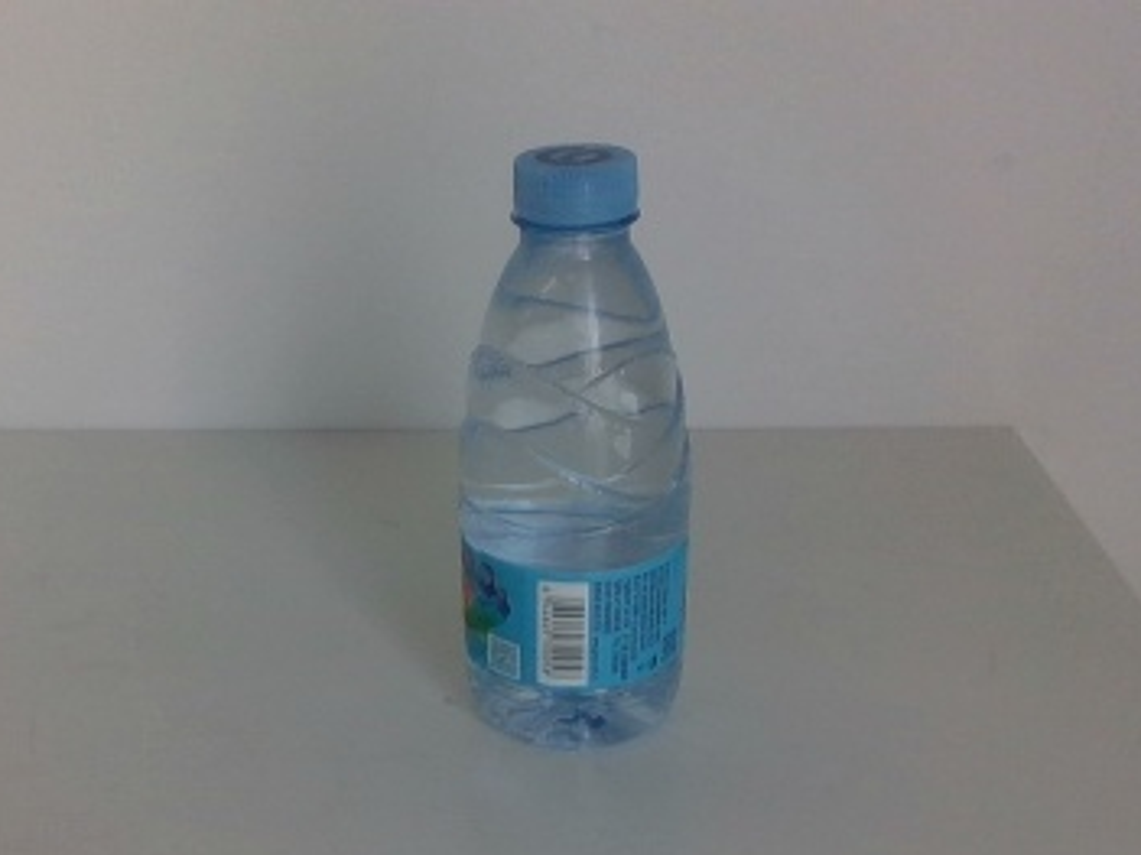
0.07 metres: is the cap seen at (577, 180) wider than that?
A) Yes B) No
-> B
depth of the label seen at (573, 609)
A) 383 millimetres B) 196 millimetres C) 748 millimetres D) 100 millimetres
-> A
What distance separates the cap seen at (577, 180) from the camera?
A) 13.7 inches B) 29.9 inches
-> A
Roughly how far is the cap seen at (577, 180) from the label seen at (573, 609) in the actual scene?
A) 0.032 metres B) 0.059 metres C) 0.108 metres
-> C
